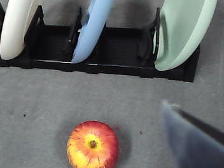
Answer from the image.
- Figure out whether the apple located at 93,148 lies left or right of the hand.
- From what I can see, right.
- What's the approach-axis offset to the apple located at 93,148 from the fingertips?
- About 19.1cm, forward only.
